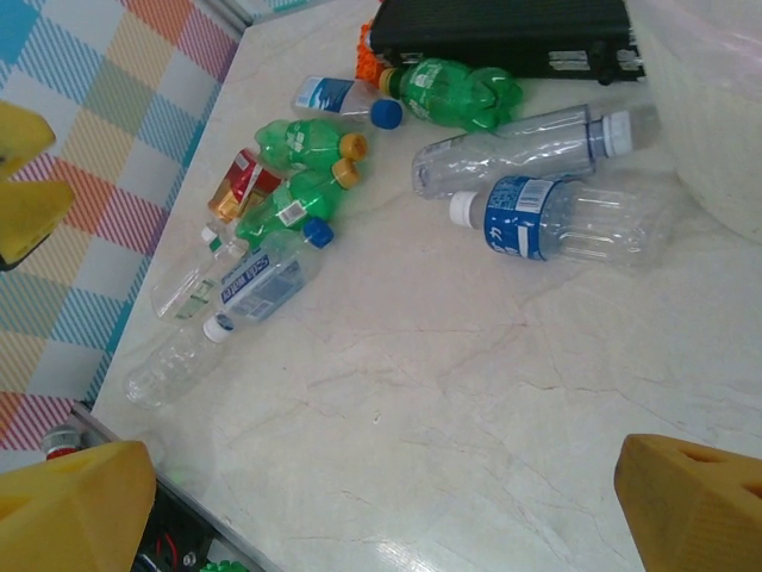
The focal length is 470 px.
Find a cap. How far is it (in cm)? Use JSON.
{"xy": [385, 112], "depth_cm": 49.5}
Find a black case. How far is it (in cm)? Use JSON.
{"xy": [532, 38], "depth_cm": 39.1}
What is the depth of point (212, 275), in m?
0.585
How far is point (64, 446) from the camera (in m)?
0.683
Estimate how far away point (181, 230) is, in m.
0.737
